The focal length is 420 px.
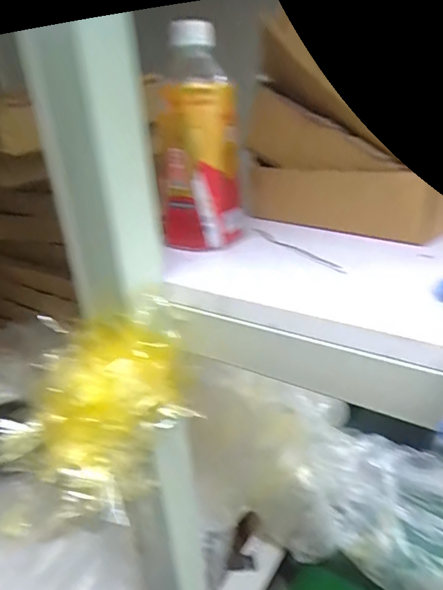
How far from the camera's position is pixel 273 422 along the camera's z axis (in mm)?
676

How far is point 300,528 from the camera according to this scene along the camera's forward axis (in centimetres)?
69.9

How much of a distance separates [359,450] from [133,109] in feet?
2.082

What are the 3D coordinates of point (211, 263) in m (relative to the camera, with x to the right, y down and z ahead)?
(-0.009, -0.029, 0.391)

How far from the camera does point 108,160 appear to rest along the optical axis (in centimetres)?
25.3

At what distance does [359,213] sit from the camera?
1.314 feet

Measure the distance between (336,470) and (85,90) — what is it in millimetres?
671

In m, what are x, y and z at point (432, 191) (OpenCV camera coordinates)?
(0.178, -0.087, 0.358)

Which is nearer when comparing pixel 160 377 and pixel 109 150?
pixel 109 150

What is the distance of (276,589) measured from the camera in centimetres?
69.6

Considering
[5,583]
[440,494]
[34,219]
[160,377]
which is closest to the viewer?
[160,377]

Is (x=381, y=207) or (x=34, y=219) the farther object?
(x=34, y=219)

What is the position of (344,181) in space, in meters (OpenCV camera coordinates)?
(0.115, -0.106, 0.398)

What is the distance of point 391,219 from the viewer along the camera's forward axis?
15.09 inches

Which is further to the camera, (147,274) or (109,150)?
(147,274)

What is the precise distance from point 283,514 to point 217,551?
124 mm

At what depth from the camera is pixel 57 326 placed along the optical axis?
0.905 ft

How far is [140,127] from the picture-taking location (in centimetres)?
27.4

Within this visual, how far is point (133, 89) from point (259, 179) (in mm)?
224

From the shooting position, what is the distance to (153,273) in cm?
32.0

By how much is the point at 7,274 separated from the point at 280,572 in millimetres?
939

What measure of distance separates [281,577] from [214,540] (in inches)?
5.09

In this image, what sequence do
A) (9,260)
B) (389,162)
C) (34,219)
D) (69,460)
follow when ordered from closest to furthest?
(69,460) < (389,162) < (34,219) < (9,260)
